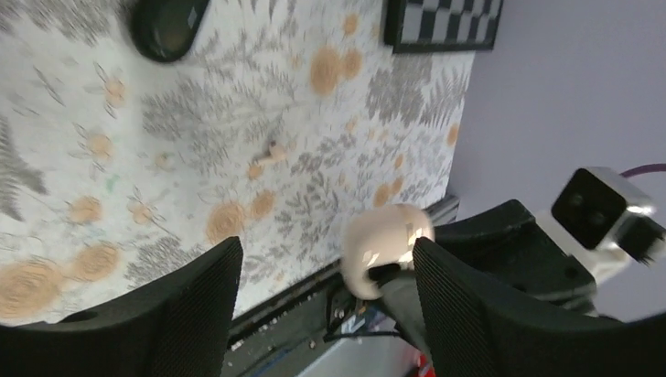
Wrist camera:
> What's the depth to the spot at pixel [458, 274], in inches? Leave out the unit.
4.0
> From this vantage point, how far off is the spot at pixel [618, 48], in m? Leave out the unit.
0.571
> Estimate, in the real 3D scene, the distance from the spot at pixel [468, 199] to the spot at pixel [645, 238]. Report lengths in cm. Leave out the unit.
57.2
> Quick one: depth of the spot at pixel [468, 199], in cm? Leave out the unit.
78.8
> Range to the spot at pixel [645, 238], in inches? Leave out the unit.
8.8
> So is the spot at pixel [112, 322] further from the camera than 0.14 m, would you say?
No.
